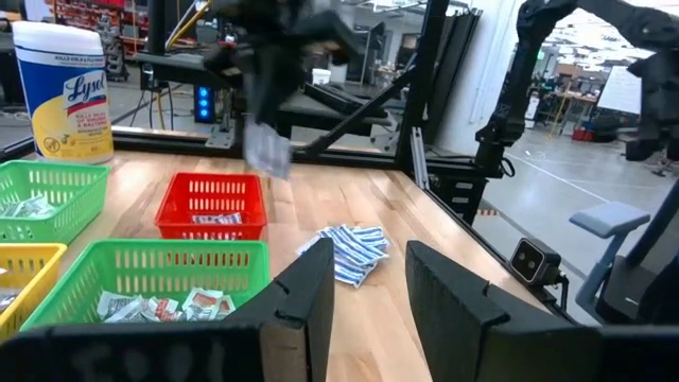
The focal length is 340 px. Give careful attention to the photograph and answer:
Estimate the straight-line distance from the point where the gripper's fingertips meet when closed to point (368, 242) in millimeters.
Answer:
370

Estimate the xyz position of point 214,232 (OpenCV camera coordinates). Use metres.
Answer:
(-0.136, 0.042, 0.366)

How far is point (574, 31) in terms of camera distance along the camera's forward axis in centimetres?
361.9

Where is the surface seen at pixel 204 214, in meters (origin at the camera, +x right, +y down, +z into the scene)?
(-0.185, 0.028, 0.458)

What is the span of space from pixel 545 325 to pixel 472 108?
347.4 centimetres

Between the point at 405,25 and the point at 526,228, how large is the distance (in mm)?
2460

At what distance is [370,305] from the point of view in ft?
1.200

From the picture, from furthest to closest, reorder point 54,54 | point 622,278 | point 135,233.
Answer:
point 622,278 → point 54,54 → point 135,233

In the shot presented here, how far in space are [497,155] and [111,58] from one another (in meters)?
3.961

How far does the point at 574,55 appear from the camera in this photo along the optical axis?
3.684m

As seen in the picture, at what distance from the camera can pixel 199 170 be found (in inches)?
24.41

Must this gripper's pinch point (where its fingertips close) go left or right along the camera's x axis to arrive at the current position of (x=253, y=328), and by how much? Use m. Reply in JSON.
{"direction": "left", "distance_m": 0.019}

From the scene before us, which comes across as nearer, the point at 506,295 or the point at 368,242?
the point at 506,295

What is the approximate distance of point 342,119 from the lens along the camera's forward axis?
966mm

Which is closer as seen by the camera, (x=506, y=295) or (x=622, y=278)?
(x=506, y=295)

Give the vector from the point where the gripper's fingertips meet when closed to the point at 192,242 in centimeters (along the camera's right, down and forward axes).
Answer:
(-15.0, 2.6, 20.9)

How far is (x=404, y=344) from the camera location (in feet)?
1.055

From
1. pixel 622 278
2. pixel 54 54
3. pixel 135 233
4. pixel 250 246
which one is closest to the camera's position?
pixel 250 246

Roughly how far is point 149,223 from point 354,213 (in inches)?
11.61

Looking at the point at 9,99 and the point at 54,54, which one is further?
the point at 9,99

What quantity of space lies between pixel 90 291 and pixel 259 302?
28.9 centimetres

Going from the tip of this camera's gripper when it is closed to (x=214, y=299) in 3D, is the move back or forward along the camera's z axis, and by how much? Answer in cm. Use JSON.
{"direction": "forward", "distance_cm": 20.8}

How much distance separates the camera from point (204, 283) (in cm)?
32.8

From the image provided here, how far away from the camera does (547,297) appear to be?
40.5 cm

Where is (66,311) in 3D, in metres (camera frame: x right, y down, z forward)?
(-0.198, 0.084, 0.244)

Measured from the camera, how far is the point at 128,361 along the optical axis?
3.6 centimetres

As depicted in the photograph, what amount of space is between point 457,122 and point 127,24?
134.26 inches
